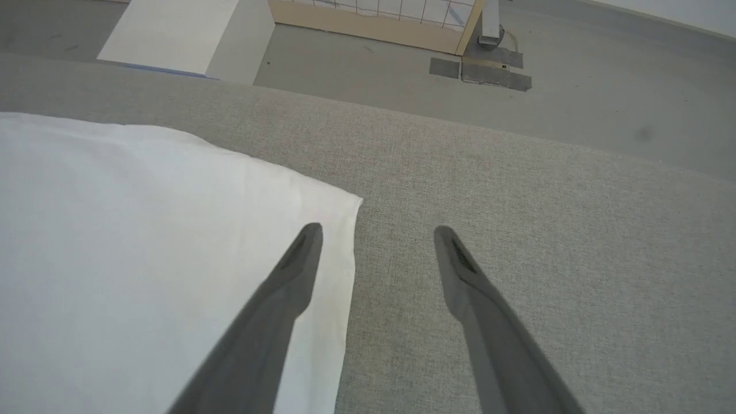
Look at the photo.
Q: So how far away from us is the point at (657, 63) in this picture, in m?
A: 0.715 m
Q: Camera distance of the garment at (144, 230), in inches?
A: 7.2 in
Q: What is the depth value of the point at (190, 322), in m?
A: 0.166 m
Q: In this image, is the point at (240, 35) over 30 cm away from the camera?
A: yep
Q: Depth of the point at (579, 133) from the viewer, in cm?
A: 64.2 cm
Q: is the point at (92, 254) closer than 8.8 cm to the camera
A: nope
